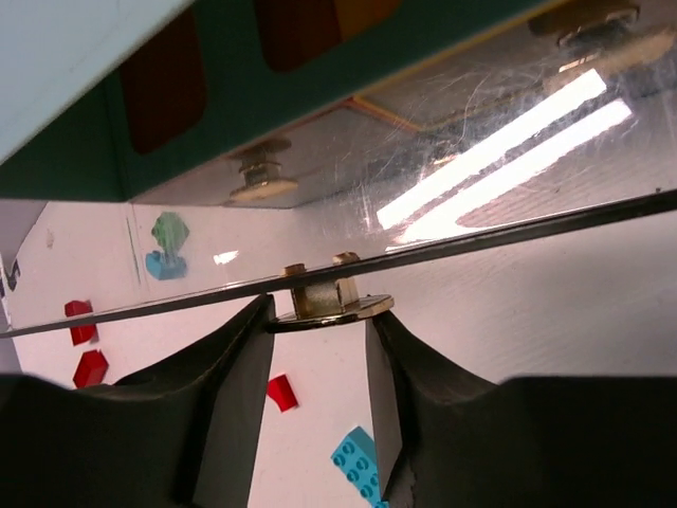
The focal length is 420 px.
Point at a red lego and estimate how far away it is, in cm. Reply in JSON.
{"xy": [92, 365], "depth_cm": 58.3}
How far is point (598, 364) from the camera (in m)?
0.251
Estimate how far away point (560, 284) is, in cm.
26.0
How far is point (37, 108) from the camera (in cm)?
13.9
